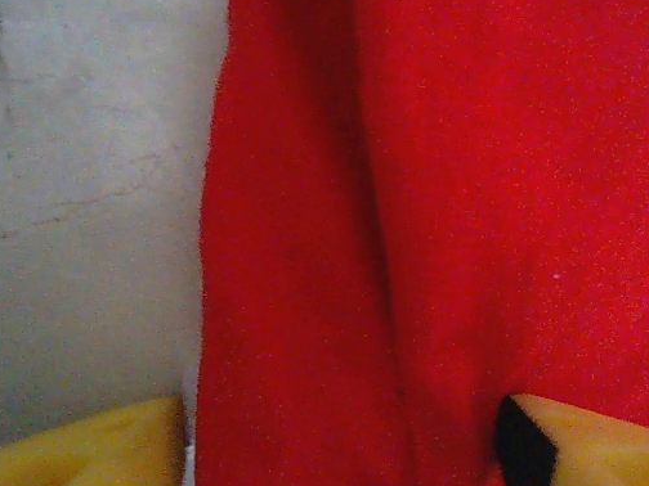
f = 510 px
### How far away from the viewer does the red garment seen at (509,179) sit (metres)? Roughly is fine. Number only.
0.08

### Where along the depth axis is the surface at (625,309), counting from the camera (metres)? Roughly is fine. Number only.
0.10

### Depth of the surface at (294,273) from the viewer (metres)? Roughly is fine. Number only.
0.08

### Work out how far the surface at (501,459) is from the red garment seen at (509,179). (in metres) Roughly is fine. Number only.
0.05

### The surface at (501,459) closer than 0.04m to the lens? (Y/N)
N

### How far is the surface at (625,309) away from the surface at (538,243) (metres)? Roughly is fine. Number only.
0.03

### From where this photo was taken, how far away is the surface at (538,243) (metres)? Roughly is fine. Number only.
0.08

